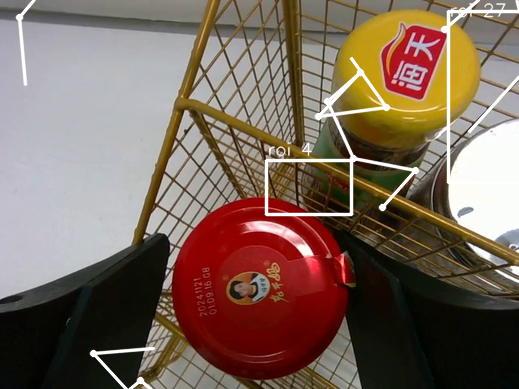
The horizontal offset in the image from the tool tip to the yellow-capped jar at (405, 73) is 3.7 centimetres right.
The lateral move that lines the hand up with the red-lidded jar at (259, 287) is 0.5 centimetres right.
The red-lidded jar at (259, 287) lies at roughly 11.5 centimetres from the camera.
